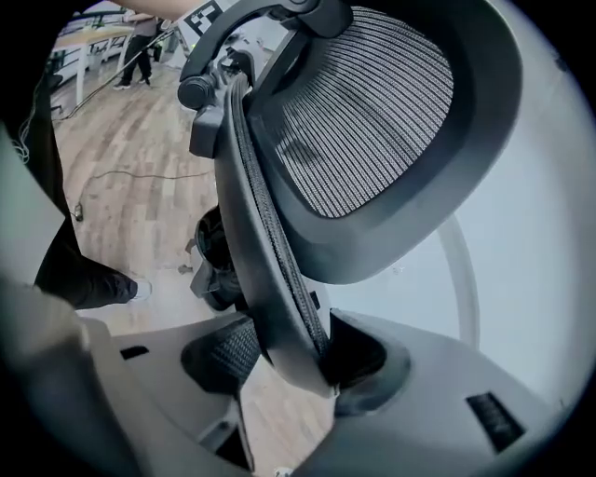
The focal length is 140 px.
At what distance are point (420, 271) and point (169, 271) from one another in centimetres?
180.1

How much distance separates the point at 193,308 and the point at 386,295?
1.44m

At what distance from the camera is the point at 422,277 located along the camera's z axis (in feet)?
2.91

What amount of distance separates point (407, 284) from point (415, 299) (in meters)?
0.15

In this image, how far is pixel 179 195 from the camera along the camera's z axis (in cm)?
87.8

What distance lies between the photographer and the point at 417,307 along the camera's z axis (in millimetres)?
863

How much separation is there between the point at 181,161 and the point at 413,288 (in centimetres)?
227.1

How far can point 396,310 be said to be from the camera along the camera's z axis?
0.95m

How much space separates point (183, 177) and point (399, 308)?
211.3 cm

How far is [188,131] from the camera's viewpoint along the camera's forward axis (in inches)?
42.06

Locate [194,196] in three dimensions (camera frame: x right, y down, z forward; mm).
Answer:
(-845, -358, 977)

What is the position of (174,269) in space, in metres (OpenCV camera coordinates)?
(-0.778, 0.191, 0.717)

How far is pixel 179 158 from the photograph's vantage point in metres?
0.94

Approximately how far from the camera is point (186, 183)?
952 millimetres

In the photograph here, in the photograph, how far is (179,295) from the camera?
68.0 cm

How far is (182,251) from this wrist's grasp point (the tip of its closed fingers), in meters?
1.03

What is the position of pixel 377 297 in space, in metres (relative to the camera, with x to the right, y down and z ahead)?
(0.696, 0.501, 1.065)

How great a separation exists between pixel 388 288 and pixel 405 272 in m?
0.19

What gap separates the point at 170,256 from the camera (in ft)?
2.38
